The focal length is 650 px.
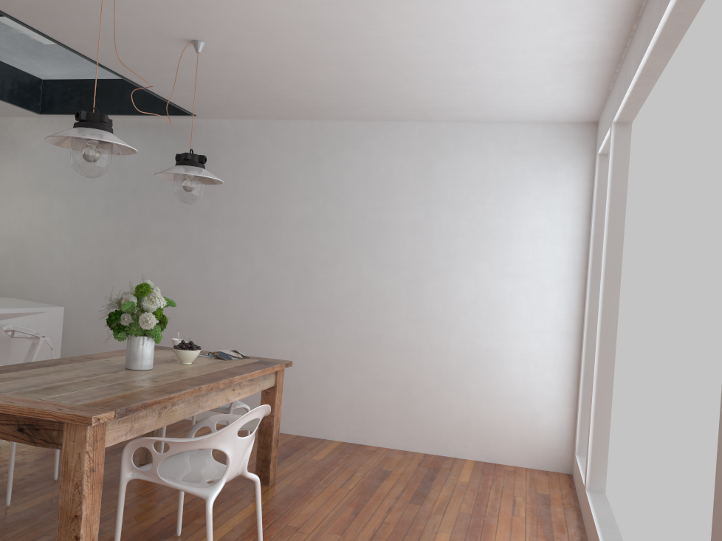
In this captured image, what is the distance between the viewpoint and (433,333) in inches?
194

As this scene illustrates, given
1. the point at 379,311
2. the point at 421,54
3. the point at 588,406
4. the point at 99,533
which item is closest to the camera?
the point at 99,533

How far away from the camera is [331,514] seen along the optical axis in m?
3.47

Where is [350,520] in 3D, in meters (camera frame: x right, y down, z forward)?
(-0.06, 1.31, 3.41)

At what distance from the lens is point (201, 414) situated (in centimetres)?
538

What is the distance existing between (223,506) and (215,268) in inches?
92.7

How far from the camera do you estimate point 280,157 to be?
5.28m

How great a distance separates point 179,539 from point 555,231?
10.5ft

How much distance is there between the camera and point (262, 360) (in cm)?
391

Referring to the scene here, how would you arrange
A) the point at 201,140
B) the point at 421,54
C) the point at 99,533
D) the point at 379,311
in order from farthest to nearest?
the point at 201,140 → the point at 379,311 → the point at 421,54 → the point at 99,533

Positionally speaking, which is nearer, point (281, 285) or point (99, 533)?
point (99, 533)

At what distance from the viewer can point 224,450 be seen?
2.58 metres

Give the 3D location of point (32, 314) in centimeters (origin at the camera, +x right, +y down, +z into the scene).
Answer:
(-245, 33, 485)

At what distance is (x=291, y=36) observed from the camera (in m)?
3.44

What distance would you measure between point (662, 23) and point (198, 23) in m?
2.19

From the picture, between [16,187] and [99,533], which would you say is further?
[16,187]

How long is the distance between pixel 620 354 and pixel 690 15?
419 cm

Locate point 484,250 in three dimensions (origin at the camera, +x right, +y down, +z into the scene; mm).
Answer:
(914, -147, 4850)

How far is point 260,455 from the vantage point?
12.8 feet

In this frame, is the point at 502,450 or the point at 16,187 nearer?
the point at 502,450

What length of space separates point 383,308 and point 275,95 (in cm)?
175

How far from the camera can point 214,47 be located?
370 centimetres

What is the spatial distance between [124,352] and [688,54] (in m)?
5.15
